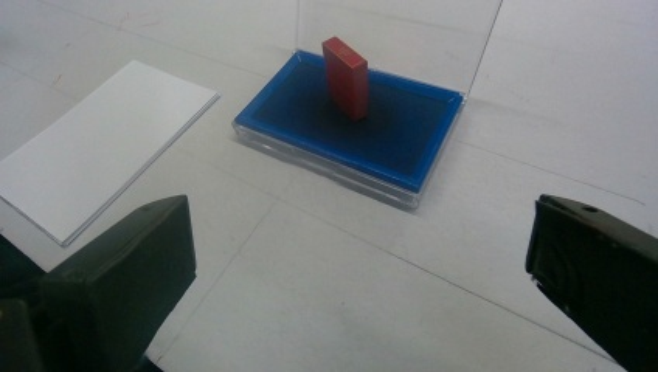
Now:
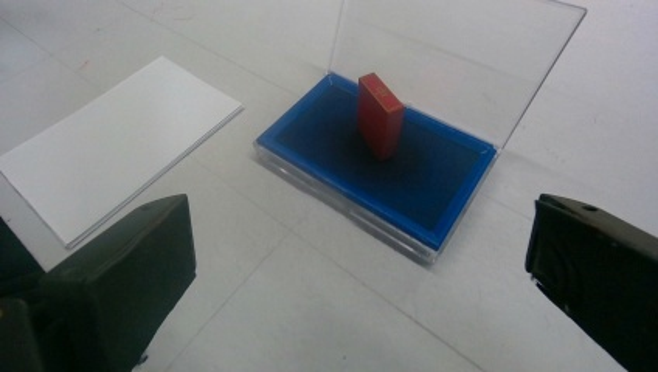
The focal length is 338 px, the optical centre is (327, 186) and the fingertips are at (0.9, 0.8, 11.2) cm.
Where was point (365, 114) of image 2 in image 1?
[333, 77]
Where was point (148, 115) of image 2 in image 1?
[127, 115]
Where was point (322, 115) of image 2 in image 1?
[294, 89]
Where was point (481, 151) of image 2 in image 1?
[449, 99]
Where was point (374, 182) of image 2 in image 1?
[352, 140]
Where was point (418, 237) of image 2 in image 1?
[399, 184]
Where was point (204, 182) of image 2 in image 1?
[189, 167]
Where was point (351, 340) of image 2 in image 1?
[347, 286]
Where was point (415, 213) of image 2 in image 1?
[393, 162]
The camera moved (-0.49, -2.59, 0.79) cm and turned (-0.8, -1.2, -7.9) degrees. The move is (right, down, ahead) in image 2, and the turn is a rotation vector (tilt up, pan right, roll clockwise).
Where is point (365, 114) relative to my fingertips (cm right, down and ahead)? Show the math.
Match in image 1: (333, 77)
Lens distortion: small
Without the rotation = (333, 77) rotated by (0.8, 1.2, 7.9) degrees = (355, 74)
Disparity in y = 74 - 114 = -40 px
Pixels from centre = 74 - 186 = -112 px
Depth = (focal length * move down - pixels from centre * move ahead) / disparity = (338 * (-2.59) - (-112) * 0.79) / (-40) = (-875.42 - (-88.48)) / (-40) = -786.94 / (-40) = 19.7 cm
Right of the camera = (x - centre x) * depth / focal length = (365 - 327) * 19.7 / 338 = 2.2 cm
Down from the camera = (y - centre y) * depth / focal length = (114 - 186) * 19.7 / 338 = -4.2 cm
From the fingertips = (right, down, depth) - fingertips = (2.2, -4.2, 19.7) - (0.9, 0.8, 11.2) = (1.3, -5.0, 8.5) cm
Between the fingers? no
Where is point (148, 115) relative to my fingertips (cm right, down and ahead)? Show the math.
Match in image 1: (127, 115)
Lens distortion: small
Without the rotation = (127, 115) rotated by (0.8, 1.2, 7.9) degrees = (148, 85)
Disparity in y = 85 - 115 = -30 px
Pixels from centre = 85 - 186 = -101 px
Depth = (focal length * move down - pixels from centre * move ahead) / disparity = (338 * (-2.59) - (-101) * 0.79) / (-30) = (-875.42 - (-79.79)) / (-30) = -795.63 / (-30) = 26.5 cm
Right of the camera ~ -14.2 cm
Down from the camera ~ -5.6 cm
From the fingertips = (right, down, depth) - fingertips = (-14.2, -5.6, 26.5) - (0.9, 0.8, 11.2) = (-15.1, -6.4, 15.3) cm
Between the fingers? no
